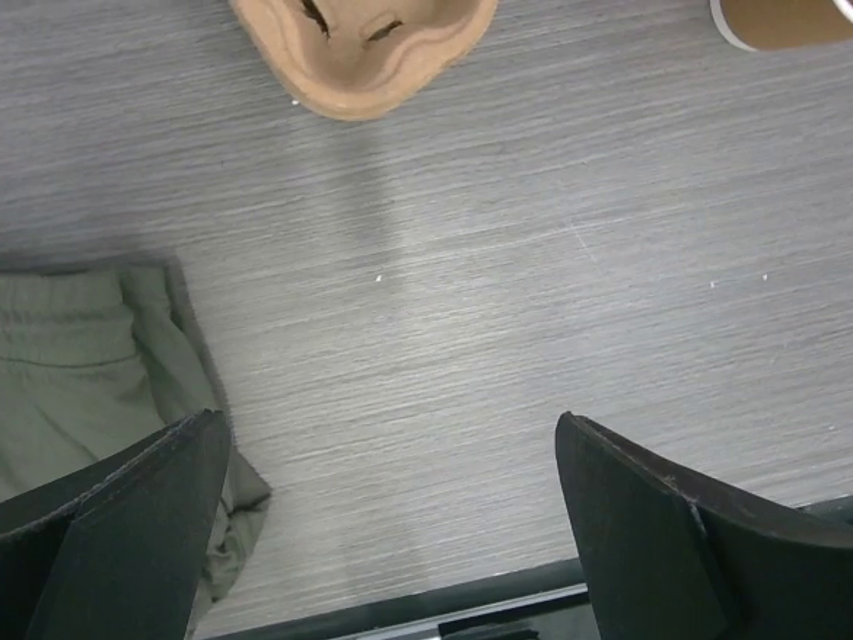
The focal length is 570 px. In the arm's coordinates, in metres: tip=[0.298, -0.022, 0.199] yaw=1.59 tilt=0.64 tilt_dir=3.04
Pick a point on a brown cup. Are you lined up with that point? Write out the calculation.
Brown cup: at (754, 25)
Where the gripper would land if lowered straight down: (364, 305)
Gap right in the image ≈ 0.193 m
Gap up in the image ≈ 0.144 m
Image right, in the arm's axes = (cos(yaw), sin(yaw)) = (cos(1.59), sin(1.59)) = (-0.019, 1.000)
Image up, in the arm's axes = (-sin(yaw), cos(yaw)) = (-1.000, -0.019)
Move = gap right × image right + gap up × image up = 0.193 × (-0.019, 1.000) + 0.144 × (-1.000, -0.019) = (-0.148, 0.190) m
Target = tip + move = (0.298, -0.022) + (-0.148, 0.190) = (0.150, 0.168) m
Length of the move = √((-0.148)² + 0.190²) = 0.241 m
Lined up (within 0.02 m)? 0.241 ≥ 0.02, so no
